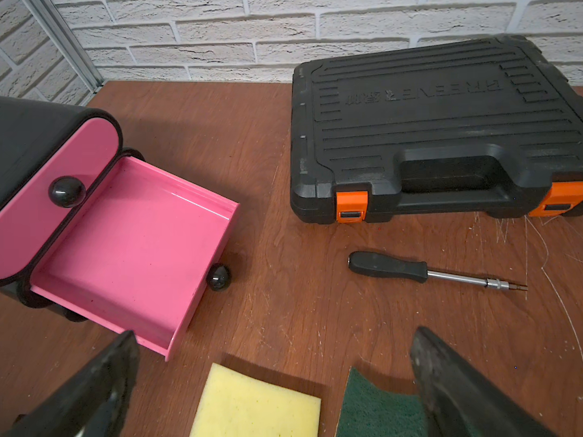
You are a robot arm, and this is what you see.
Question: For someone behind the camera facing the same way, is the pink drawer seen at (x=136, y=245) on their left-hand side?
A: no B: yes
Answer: B

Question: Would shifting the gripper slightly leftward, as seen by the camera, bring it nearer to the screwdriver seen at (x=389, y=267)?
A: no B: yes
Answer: A

